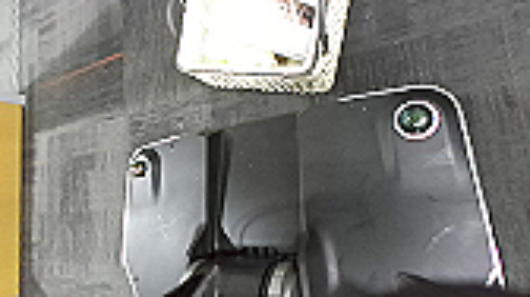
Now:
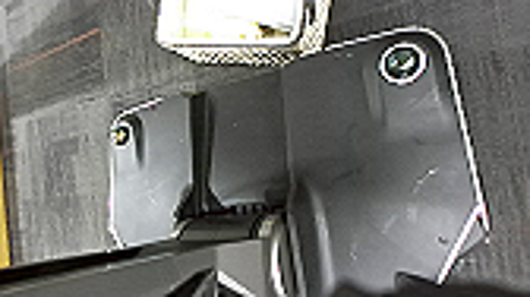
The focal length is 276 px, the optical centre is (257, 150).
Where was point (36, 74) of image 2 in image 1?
[61, 92]
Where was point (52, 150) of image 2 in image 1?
[70, 165]
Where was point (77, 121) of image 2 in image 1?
[96, 138]
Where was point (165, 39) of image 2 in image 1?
[184, 65]
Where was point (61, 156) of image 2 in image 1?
[78, 171]
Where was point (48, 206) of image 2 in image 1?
[62, 221]
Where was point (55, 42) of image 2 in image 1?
[81, 64]
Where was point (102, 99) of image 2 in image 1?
[121, 118]
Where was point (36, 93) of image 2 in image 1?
[59, 110]
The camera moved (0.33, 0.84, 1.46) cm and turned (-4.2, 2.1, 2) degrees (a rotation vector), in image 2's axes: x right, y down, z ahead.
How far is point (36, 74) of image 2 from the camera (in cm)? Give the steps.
In image 1: (61, 92)
Lens distortion: small
With the camera's turn undone = (61, 92) rotated by (4.2, -2.1, -2) degrees = (39, 76)
Parallax in x = 39 - 36 = 3 px, too small to triangulate
Depth ≈ 117.8 cm
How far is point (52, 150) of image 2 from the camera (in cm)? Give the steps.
In image 1: (70, 165)
Lens distortion: small
With the camera's turn undone = (70, 165) rotated by (4.2, -2.1, -2) degrees = (56, 152)
Parallax in x = 56 - 52 = 4 px, too small to triangulate
Depth ≈ 114.9 cm
